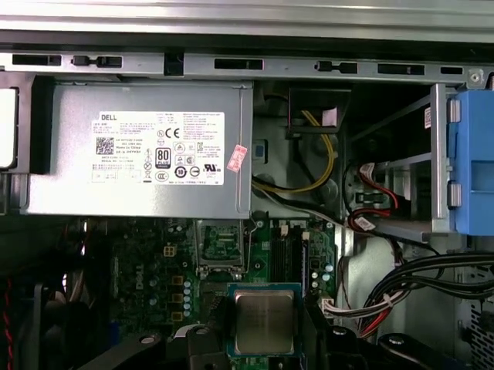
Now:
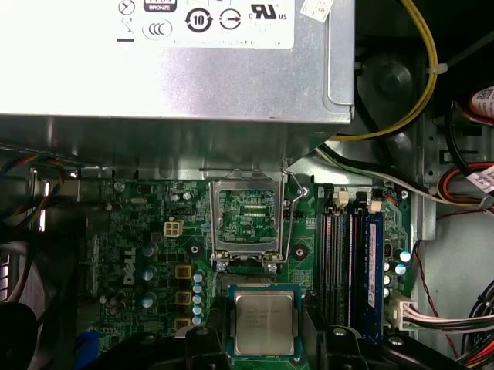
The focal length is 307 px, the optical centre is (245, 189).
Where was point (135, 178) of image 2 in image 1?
hidden
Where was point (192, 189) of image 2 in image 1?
[183, 222]
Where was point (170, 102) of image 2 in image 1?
[165, 209]
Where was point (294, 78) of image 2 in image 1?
[223, 198]
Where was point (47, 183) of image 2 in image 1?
[85, 222]
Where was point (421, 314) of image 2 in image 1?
[334, 307]
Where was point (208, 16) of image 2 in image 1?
[185, 170]
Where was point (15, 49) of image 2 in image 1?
[97, 186]
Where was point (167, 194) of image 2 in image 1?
[166, 226]
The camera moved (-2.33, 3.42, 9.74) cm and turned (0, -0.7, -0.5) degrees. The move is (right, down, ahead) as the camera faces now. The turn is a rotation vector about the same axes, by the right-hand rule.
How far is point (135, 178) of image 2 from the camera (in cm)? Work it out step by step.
Same point in image 1: hidden, so can't triangulate
Estimated depth ≈ 22.3 cm
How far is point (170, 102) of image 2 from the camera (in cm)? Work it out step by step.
Same point in image 1: (165, 209)
Lens distortion: small
Corrected for the turn = (165, 209) rotated by (0, 0.7, 0.5) degrees = (169, 208)
Disparity in y = 208 − 102 = 106 px
Pixels from centre = 208 − 189 = 19 px
Depth = (focal length × move down − pixels from centre × move ahead) / disparity = (307 × 3.42 − 19 × 9.74) / 106 = (1049.94 − 185.06) / 106 = 864.88 / 106 = 8.2 cm
